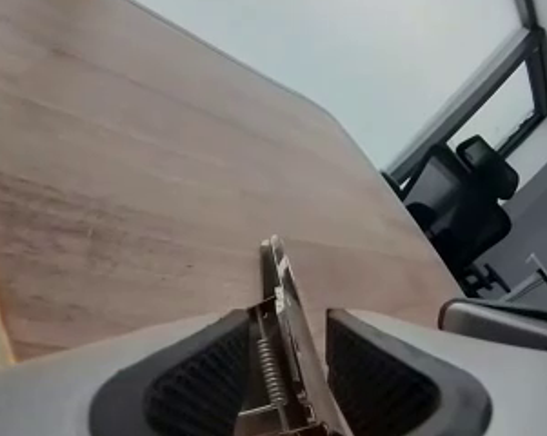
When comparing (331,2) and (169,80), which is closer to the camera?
(169,80)

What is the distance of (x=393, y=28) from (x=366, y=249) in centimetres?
102.1

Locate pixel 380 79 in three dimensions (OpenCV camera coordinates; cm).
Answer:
(46.7, -59.7, 103.8)

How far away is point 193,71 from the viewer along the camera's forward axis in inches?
12.71

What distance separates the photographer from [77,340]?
0.09m

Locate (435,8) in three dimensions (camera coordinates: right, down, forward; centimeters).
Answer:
(65.8, -83.5, 80.5)

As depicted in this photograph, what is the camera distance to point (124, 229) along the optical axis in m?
0.14

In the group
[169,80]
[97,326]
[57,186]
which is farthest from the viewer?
[169,80]

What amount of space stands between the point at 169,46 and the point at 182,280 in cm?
35.3

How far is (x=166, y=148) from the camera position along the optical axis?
7.79 inches

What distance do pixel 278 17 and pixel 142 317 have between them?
94.7 centimetres

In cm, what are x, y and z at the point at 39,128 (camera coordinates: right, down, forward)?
(-14.4, -5.0, 13.3)

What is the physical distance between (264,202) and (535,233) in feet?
10.29

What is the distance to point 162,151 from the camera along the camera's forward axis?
19.3 centimetres

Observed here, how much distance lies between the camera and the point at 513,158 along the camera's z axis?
1657 mm

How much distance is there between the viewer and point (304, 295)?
0.19 metres

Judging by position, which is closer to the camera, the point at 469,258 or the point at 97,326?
the point at 97,326

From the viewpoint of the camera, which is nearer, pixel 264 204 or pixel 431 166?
pixel 264 204

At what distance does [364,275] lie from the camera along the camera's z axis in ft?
0.84

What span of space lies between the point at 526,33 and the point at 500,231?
108.3 cm

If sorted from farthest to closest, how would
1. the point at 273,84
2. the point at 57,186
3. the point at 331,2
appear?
1. the point at 331,2
2. the point at 273,84
3. the point at 57,186

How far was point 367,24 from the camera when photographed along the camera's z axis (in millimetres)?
826

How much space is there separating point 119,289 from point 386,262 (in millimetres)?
272
